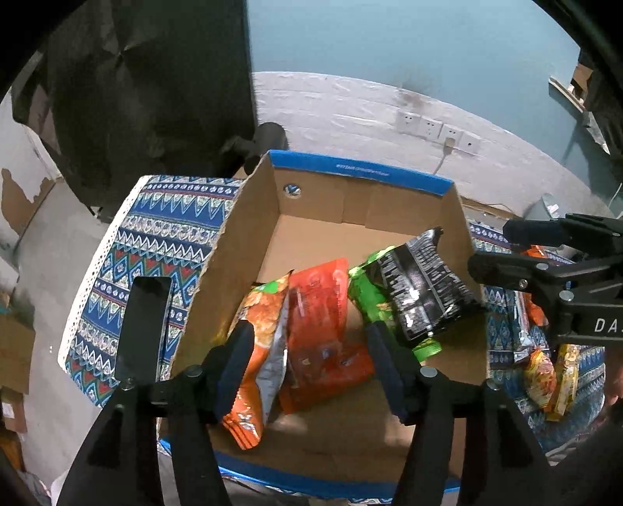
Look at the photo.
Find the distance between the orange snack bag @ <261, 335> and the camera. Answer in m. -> 0.193
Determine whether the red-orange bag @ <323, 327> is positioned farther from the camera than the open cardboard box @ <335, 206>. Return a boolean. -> false
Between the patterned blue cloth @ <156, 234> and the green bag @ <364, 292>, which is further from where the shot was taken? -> patterned blue cloth
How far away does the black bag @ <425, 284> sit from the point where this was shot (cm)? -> 17.7
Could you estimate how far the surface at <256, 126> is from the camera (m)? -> 0.769
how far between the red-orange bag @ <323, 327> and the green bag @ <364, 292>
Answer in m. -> 0.053
